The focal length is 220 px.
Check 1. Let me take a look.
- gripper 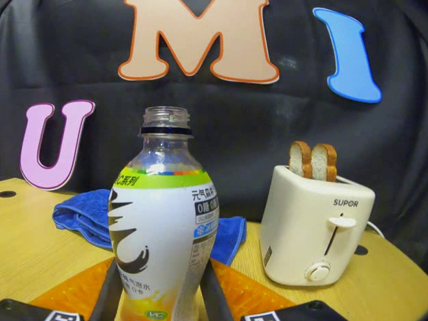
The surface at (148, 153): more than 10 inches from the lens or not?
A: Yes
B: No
B
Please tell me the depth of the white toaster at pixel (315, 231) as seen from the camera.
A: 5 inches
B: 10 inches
B
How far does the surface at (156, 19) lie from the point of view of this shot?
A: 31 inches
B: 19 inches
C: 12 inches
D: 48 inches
B
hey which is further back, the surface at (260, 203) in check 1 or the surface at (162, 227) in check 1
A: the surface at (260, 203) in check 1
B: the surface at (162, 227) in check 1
A
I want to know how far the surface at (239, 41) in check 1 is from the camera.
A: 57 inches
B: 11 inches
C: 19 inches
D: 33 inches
C
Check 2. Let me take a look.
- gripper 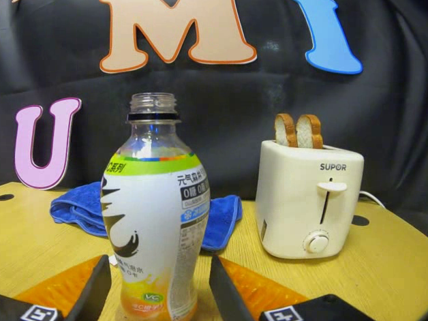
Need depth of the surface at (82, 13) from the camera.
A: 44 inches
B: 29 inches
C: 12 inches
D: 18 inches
D
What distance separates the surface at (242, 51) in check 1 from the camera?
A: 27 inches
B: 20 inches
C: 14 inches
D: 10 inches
B
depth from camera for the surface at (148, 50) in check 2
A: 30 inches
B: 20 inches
B
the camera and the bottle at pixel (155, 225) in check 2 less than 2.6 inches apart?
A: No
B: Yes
A
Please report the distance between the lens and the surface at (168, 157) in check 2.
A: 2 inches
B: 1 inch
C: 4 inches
C
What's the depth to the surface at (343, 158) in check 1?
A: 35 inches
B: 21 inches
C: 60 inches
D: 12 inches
B
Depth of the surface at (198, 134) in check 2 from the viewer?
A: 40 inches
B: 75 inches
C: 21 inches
C
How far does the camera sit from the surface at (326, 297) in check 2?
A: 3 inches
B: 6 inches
A
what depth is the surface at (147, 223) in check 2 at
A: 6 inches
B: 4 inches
B
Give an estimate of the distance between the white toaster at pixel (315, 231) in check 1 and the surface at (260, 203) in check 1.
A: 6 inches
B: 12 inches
B
